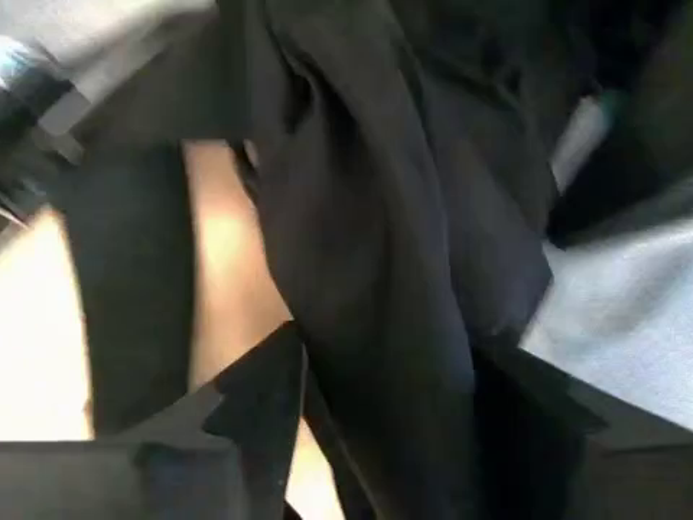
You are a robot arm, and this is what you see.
How far does the camera sit from point (377, 226) (metres)?
Answer:
0.103
Between point (103, 435) and point (647, 140), what's closest to the camera?
Answer:
point (647, 140)
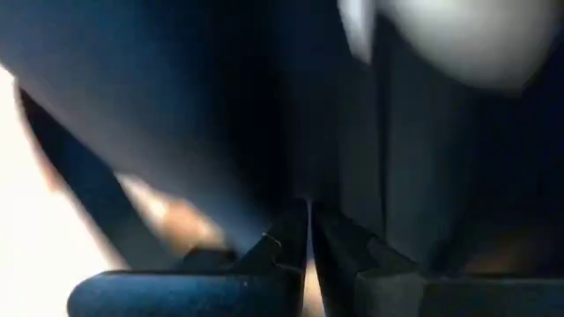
How far does the camera sit from point (216, 293) (metres)?
Answer:
0.034
Between point (373, 238) and point (155, 283), what's closest to the camera?
Answer:
point (155, 283)
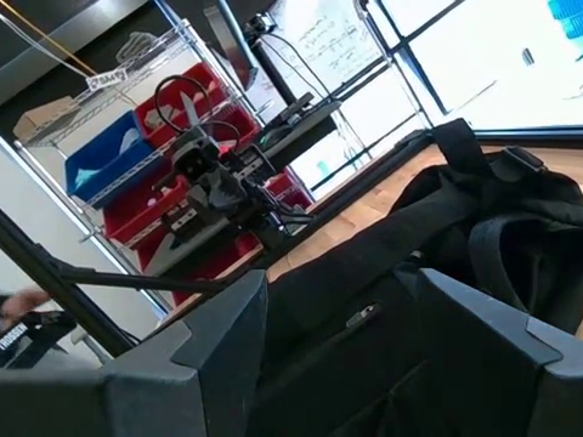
How far does the camera sit from point (509, 134) (metres)?
Answer:
0.544
Between point (33, 404) and point (266, 268), what's closest to the camera?
Answer:
point (33, 404)
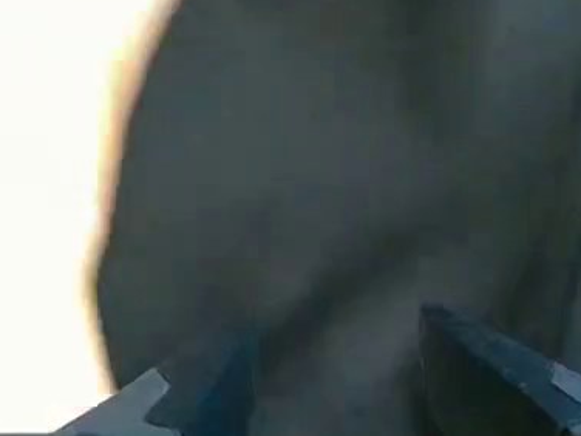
How far does the camera sit from point (479, 70) (metres)?
Answer:
0.215
Between point (142, 391) and point (248, 173), what's closest to the camera?
Answer:
point (142, 391)
